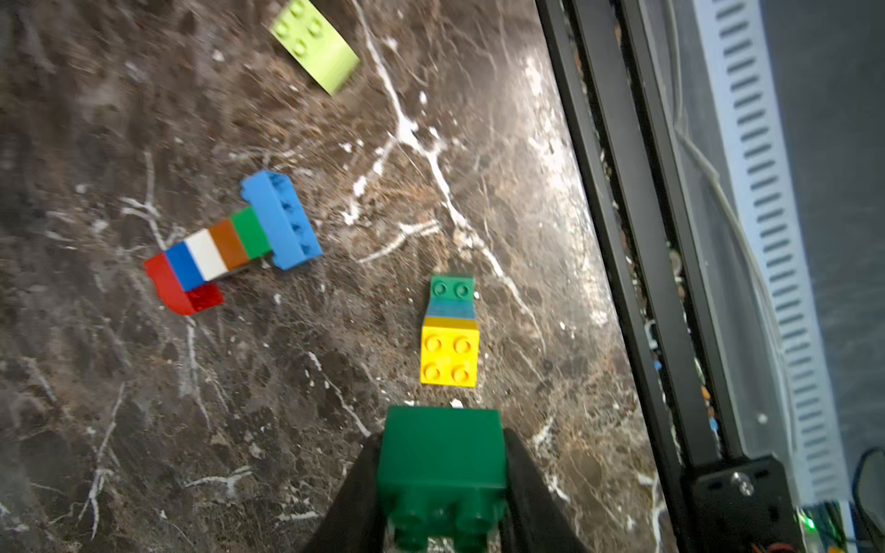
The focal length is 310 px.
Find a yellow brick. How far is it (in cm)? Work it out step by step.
Location: (450, 354)
Endpoints: (422, 349), (478, 353)
Apparent span = √((478 − 422)² + (353 − 349)²) = 56 px
Actual span ≈ 3.2 cm
Distance from the camera = focal length × actual span ÷ apparent span = 310 × 3.2 ÷ 56 = 17.7 cm
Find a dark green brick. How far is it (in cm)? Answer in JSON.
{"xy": [443, 459], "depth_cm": 7.7}
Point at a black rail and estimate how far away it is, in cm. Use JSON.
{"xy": [636, 286], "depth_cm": 24.2}
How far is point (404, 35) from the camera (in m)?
0.223
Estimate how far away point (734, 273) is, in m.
0.229
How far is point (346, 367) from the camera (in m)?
0.264
